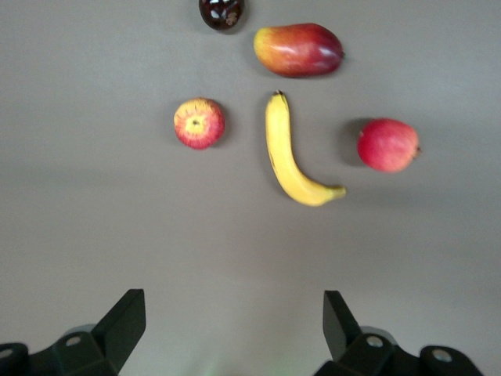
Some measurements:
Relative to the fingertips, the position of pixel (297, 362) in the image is lower.
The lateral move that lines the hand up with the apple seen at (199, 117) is 6.4 cm left.
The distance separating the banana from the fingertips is 32.7 cm.
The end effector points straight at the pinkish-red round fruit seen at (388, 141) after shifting 19.1 cm right and 10.7 cm up.
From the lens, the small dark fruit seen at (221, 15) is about 39.4 cm away.
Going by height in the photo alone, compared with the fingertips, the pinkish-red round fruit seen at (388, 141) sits higher.
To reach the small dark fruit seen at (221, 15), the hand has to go left.
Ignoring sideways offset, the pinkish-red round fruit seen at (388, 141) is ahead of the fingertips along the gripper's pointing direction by 24.9 cm.
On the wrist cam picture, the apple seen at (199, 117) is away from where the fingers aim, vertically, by 14.0 cm up.
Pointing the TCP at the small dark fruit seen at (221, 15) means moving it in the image up.
